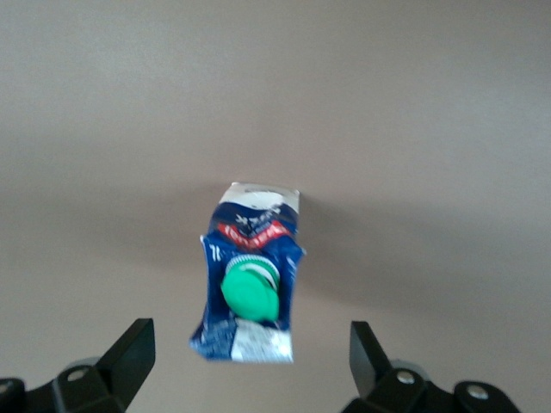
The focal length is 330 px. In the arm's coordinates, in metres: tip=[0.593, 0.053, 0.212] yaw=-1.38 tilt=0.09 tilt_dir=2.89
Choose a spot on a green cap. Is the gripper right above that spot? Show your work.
Green cap: pixel (251, 280)
Where the gripper would land: (258, 311)
Error right in the picture ≈ -0.002 m
Error up in the picture ≈ 0.019 m
Picture right, in the arm's axes = (cos(yaw), sin(yaw)) = (cos(-1.38), sin(-1.38)) = (0.190, -0.982)
Picture up, in the arm's axes = (-sin(yaw), cos(yaw)) = (0.982, 0.190)
Move = error right · picture right + error up · picture up = -0.002 · (0.190, -0.982) + 0.019 · (0.982, 0.190) = (0.018, 0.006) m
Target = tip + move = (0.593, 0.053) + (0.018, 0.006) = (0.611, 0.059) m
Distance to move = √(0.018² + 0.006²) = 0.019 m
Lined up (within 0.02 m)? 0.019 < 0.02, so yes
